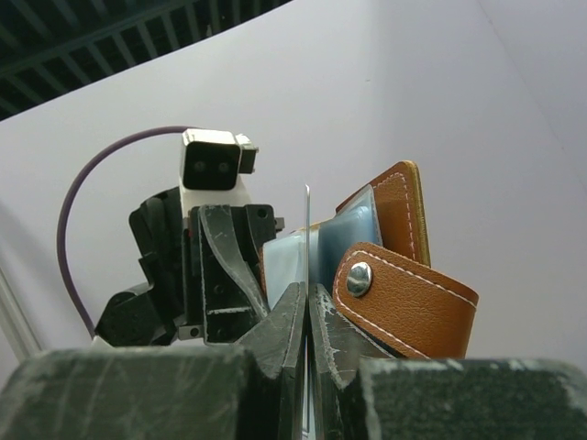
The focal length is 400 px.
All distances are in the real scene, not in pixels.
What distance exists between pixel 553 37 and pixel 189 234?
756 mm

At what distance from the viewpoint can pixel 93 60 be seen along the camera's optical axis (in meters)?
2.877

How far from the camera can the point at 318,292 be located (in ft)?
0.421

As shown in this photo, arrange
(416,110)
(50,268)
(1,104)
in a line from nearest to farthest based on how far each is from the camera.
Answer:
(50,268) < (416,110) < (1,104)

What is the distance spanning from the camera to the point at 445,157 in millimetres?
765

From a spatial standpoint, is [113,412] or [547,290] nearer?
[113,412]

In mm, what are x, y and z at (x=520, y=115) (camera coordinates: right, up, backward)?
(461, 213, -783)

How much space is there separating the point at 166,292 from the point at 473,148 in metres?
0.652

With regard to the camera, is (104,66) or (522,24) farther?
(104,66)

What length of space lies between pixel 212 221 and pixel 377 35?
0.662 meters

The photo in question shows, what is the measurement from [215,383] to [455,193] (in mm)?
797

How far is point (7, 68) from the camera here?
261.5 cm

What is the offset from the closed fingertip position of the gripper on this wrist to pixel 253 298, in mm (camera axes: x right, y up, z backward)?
(-29, -18, -88)

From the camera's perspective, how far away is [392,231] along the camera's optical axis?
0.449 ft

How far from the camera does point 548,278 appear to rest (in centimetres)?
75.0

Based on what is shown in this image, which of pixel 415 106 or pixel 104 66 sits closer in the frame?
pixel 415 106

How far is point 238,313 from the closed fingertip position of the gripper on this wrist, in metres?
0.122

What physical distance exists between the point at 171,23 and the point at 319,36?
2.499 meters

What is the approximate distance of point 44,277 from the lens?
706 mm

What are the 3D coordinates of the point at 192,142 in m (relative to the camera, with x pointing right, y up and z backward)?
(-0.073, 0.056, -0.292)

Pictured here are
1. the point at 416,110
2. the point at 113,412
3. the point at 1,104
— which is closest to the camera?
the point at 113,412

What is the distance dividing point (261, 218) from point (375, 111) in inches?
21.47

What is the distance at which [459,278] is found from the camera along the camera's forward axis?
741 mm

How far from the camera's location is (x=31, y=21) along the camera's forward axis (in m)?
2.485

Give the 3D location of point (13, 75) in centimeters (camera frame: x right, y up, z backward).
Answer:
(-181.6, 93.6, -266.5)

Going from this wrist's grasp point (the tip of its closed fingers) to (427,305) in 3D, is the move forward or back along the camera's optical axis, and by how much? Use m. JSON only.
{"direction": "back", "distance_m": 0.039}

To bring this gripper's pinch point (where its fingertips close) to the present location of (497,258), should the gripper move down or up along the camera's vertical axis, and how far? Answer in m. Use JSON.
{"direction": "down", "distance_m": 0.046}
